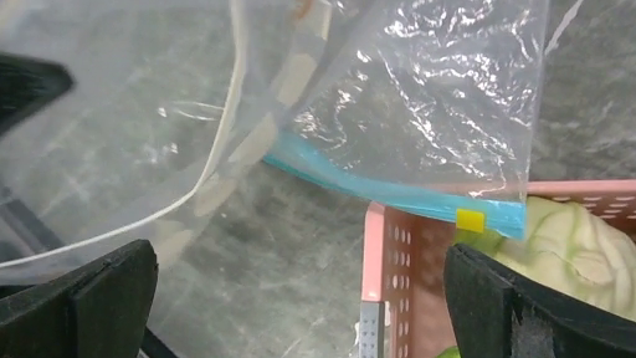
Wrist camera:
Based on this wrist cam shot, is the pink tray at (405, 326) left of where the TCP is now? Write 1 for yes and 0 for no.
0
Depth estimate for the pink tray, please. Report lengths in metres. Round it.
0.32 m
